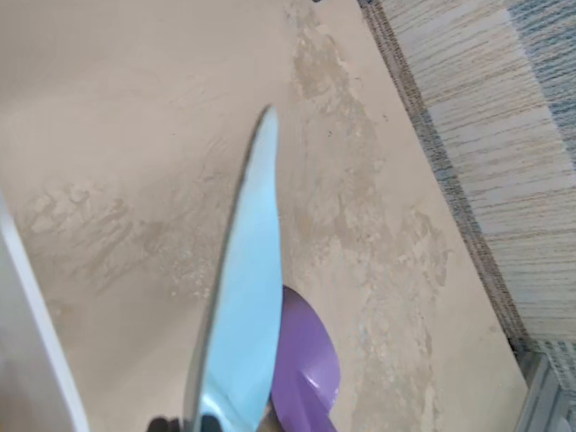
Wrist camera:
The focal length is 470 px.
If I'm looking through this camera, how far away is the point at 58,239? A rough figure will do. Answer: 24 cm.
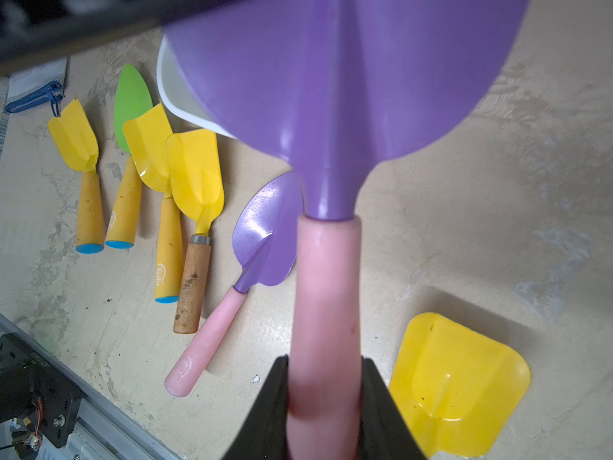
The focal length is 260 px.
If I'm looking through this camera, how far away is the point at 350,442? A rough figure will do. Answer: 7 cm.
